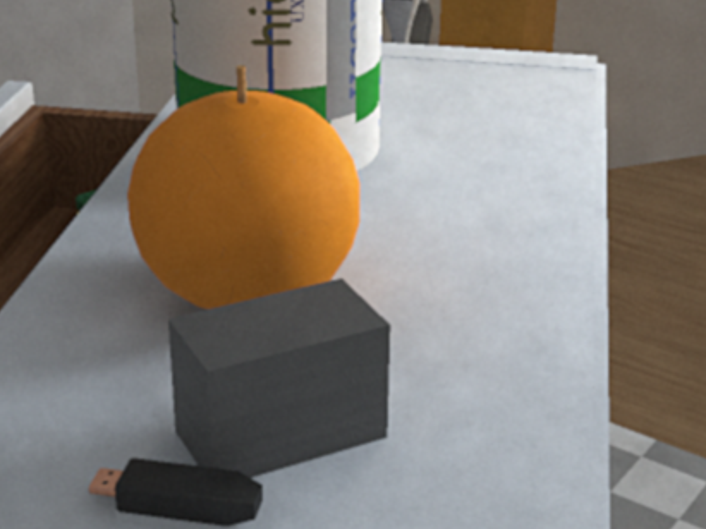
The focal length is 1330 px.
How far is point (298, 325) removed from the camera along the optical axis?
1.026 ft

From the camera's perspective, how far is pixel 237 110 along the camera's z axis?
1.173ft

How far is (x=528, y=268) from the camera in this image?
1.337ft

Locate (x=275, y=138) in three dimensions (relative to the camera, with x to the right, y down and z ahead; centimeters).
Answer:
(-2.0, -3.3, 35.1)

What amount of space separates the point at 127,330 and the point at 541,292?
0.399 feet

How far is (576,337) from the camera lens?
37.2cm

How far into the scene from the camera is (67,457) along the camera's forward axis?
32.0 centimetres

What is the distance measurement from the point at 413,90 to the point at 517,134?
60mm

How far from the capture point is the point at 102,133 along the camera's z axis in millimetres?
599

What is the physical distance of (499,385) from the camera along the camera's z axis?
1.148ft

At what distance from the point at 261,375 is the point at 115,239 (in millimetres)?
136

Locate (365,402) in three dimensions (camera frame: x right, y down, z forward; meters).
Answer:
(0.003, 0.033, 0.320)

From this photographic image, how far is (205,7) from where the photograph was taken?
0.423 metres

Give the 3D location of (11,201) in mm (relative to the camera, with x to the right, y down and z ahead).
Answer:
(-148, -27, 573)

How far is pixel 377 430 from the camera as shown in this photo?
0.326m
